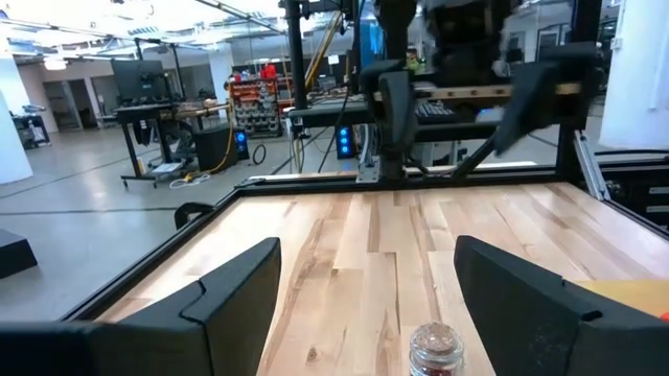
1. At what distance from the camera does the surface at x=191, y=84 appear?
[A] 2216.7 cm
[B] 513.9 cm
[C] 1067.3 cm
B
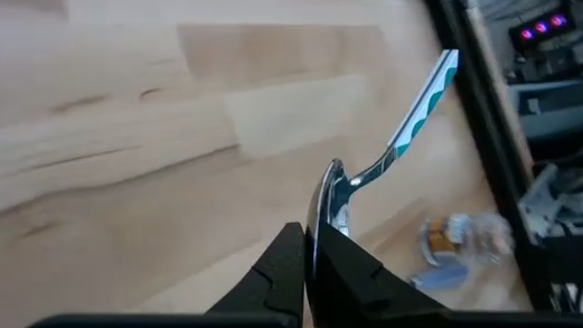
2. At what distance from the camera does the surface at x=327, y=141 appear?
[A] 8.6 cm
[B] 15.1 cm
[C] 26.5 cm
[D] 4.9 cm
C
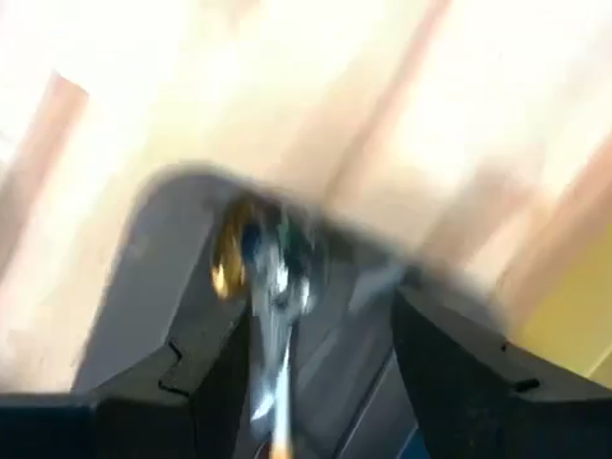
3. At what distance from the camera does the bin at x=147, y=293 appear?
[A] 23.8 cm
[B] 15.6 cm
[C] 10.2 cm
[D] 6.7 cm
A
